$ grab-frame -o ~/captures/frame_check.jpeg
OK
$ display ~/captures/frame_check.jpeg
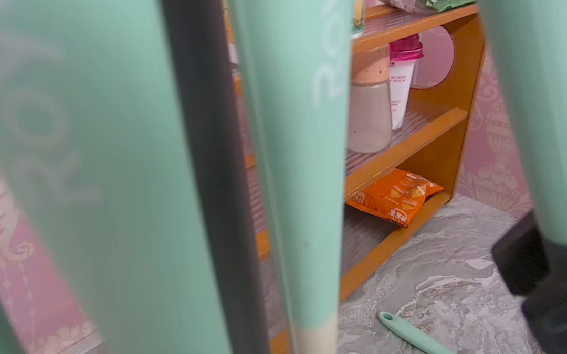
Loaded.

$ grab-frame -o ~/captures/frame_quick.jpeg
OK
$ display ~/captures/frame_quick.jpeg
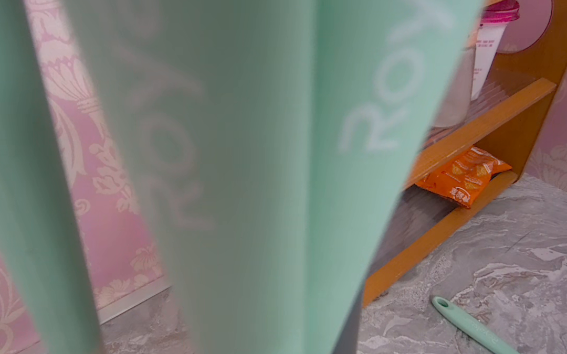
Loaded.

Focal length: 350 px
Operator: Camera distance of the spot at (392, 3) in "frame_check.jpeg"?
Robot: Approximately 0.445 metres.
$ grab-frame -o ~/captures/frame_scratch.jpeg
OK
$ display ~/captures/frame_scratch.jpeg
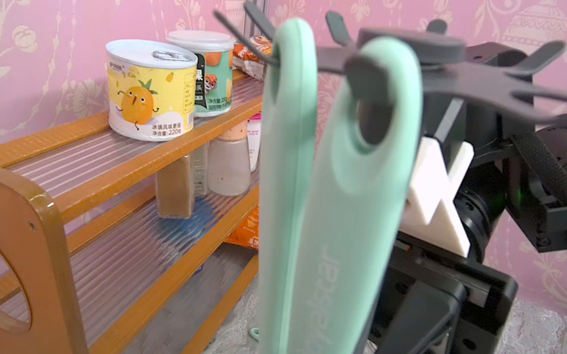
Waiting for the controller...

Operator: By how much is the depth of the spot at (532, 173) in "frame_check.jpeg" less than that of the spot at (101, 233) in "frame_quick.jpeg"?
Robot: 0.330 metres.
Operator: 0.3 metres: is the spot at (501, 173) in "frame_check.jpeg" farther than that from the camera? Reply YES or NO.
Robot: YES.
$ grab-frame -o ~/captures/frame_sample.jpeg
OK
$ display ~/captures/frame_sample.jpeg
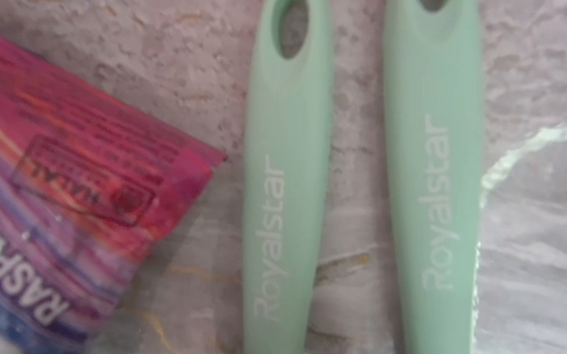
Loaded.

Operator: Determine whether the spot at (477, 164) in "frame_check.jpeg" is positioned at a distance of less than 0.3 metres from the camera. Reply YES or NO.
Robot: NO.
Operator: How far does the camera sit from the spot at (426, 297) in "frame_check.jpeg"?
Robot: Approximately 0.442 metres.
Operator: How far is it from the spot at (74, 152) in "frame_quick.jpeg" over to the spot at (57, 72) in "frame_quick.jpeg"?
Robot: Approximately 0.072 metres.
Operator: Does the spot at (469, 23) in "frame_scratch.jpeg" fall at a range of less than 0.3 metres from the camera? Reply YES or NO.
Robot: NO.
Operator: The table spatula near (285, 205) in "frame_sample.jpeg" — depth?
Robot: Approximately 0.077 metres.
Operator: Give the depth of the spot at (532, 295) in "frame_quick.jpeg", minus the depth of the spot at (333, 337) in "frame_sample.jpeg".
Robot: 0.310 metres.
